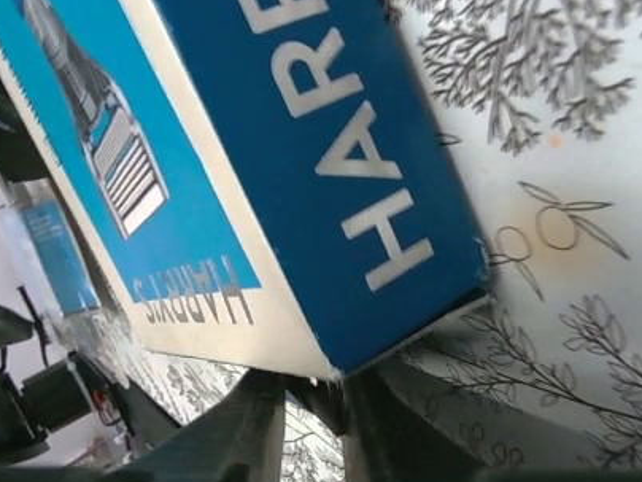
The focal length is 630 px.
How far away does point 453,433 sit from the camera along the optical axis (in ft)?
0.427

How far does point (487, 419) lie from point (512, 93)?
6.4cm

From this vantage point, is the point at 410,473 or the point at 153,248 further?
the point at 153,248

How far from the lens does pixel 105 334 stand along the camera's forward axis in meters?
0.450

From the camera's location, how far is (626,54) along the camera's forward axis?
0.070 m

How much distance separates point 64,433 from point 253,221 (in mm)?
946

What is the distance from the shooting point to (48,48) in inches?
5.07

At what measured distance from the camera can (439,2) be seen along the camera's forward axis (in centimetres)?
8.9

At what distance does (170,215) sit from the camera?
0.113 metres

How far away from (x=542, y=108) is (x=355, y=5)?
31mm

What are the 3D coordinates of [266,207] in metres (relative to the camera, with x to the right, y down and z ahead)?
(-0.008, -0.004, 0.086)

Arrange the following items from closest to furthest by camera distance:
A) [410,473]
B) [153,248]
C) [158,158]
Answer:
[410,473] → [158,158] → [153,248]

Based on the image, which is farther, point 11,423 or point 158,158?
point 11,423

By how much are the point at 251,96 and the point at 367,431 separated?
0.051 m

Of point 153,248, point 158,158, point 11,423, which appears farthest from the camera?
point 11,423

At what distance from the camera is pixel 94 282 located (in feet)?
1.214

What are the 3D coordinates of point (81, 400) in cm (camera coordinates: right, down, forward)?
(-23.9, 15.9, 61.2)

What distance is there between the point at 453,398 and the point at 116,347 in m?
0.360

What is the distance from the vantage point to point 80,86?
0.124 m

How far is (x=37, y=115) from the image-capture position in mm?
161

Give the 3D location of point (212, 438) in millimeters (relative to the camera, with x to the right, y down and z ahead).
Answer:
(-16, 28, 89)

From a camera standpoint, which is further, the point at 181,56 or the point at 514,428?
the point at 514,428

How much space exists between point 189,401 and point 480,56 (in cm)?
27.2
